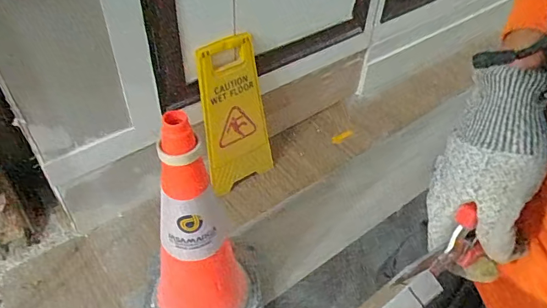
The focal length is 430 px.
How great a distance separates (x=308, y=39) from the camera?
1.766m

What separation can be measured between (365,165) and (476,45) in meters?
1.238

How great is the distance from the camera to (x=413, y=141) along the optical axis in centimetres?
208.0

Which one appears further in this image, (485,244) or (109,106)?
(109,106)

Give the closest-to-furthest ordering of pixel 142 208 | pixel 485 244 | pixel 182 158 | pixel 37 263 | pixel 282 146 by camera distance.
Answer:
pixel 485 244, pixel 182 158, pixel 37 263, pixel 142 208, pixel 282 146

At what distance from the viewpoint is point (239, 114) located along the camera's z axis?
166.7 cm

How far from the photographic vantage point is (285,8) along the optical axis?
1492 millimetres

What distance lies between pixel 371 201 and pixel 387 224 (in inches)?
5.73

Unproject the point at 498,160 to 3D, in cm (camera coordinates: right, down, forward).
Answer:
(15.1, 0.4, 29.0)

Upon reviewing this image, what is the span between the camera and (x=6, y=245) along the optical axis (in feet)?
5.126

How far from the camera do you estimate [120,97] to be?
1.397 metres

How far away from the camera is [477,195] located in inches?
11.76

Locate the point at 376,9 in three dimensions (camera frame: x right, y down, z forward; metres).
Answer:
(0.456, -0.642, 1.920)

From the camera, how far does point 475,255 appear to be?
0.341 m

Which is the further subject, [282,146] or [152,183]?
[282,146]

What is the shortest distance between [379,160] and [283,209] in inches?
22.41

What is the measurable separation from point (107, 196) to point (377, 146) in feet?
4.006

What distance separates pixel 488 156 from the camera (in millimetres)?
296

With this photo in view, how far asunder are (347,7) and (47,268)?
4.917 feet

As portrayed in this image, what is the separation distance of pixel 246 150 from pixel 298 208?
1.042 ft

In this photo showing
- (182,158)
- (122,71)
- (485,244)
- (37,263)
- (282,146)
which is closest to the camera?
(485,244)

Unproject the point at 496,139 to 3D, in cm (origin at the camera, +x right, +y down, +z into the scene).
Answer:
(15.2, -1.0, 29.6)

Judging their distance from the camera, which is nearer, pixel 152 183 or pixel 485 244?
pixel 485 244
